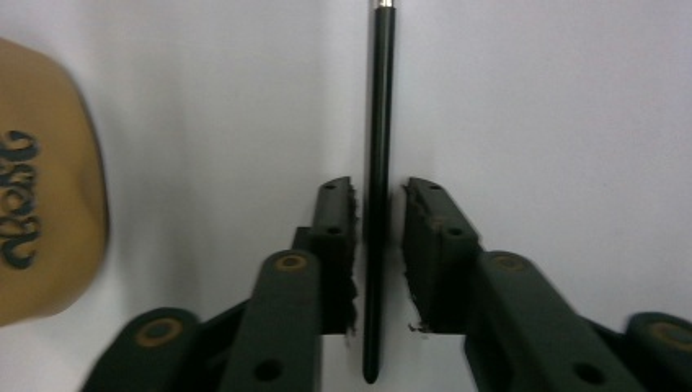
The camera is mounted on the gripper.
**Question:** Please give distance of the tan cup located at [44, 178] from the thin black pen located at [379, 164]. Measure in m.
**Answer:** It comes to 0.088 m.

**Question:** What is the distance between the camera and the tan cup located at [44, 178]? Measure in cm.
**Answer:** That's 9.0 cm.

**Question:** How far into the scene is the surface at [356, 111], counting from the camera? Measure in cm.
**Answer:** The surface at [356, 111] sits about 10.4 cm away.

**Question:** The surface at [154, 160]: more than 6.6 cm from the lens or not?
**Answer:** yes

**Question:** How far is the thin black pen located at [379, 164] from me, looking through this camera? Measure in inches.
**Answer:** 4.0 in from the camera.

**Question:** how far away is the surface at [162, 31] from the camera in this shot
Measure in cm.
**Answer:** I'd say 10.2 cm.

